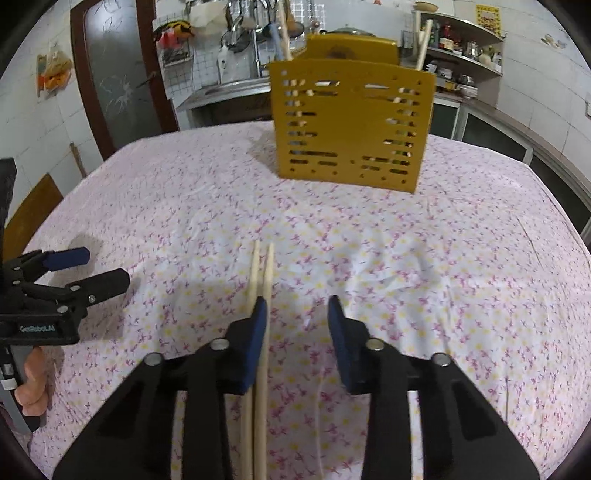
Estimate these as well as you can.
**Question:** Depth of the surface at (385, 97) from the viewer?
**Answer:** around 158 mm

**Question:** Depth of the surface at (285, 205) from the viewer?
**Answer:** around 209 mm

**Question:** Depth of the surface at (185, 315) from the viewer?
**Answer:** around 138 mm

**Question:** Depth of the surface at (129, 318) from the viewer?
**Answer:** around 135 mm

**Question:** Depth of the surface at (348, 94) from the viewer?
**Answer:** around 165 mm

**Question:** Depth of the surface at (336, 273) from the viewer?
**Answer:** around 155 mm

